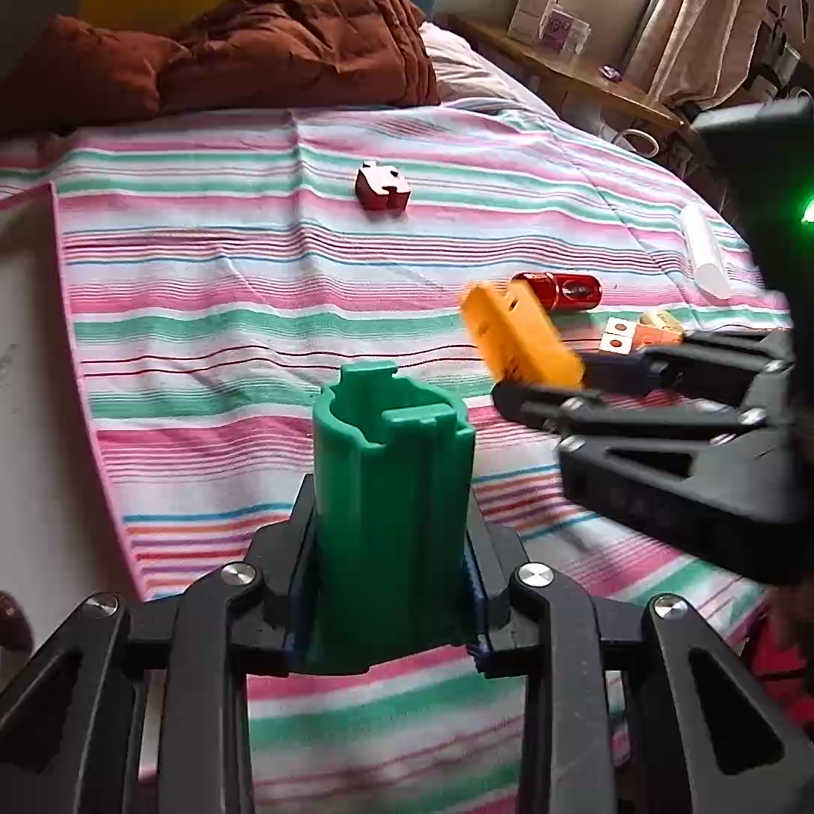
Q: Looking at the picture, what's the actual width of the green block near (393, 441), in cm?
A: 2.8 cm
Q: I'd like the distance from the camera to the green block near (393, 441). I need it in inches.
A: 3.0 in
